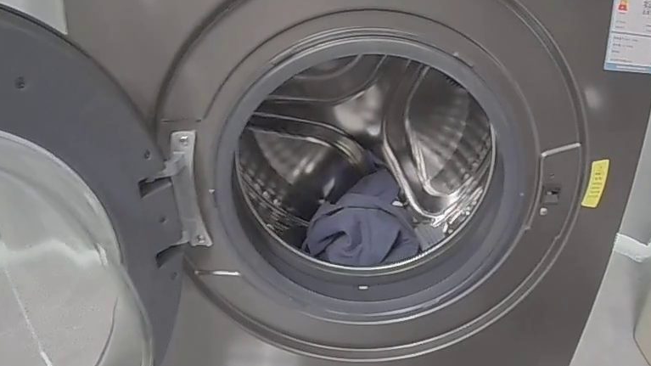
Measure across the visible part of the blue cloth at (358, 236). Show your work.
Physical span ≈ 10.4 cm
Edges: (342, 194), (370, 266)
Span in the image = √((370 − 342)² + (266 − 194)²) = 77 px
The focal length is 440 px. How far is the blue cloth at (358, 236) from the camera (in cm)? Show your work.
Distance = focal length × physical span ÷ span in the image = 440 × 10.4 ÷ 77 = 59.4 cm
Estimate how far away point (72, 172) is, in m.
0.31
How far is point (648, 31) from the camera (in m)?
0.36
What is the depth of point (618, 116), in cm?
39.6
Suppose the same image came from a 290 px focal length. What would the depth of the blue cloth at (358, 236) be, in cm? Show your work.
Distance = focal length × physical span ÷ span in the image = 290 × 10.4 ÷ 77 = 39.2 cm
